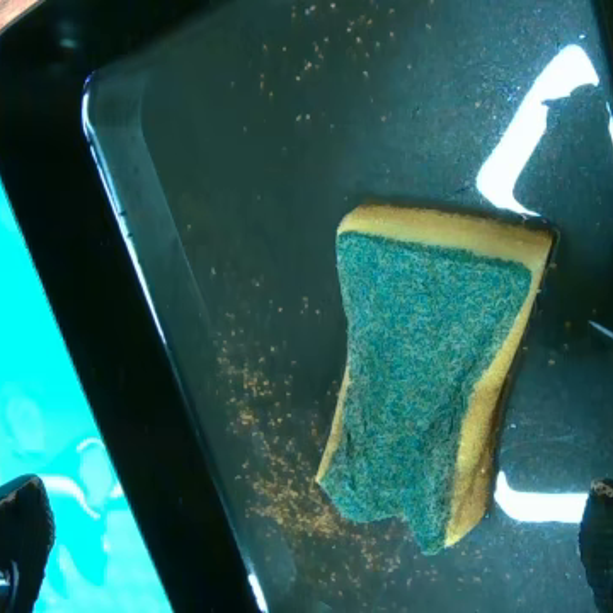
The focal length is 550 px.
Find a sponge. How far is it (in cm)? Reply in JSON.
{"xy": [429, 383], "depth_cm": 14.8}
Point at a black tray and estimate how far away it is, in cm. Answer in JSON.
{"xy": [166, 222], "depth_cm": 20.4}
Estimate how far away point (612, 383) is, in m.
0.151
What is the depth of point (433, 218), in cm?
15.0
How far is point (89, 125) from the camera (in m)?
0.204
